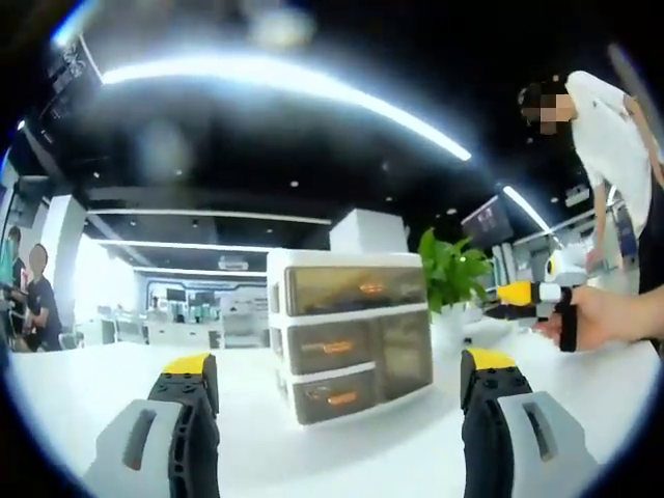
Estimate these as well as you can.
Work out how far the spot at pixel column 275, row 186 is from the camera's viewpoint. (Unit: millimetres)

2975mm

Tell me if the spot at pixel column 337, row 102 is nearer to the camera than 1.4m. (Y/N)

N

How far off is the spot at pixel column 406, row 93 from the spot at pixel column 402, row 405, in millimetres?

2501mm

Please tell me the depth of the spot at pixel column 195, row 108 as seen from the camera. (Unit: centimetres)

150.5cm

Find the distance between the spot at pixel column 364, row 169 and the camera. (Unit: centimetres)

289.8cm

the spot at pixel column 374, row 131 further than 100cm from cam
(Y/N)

Y

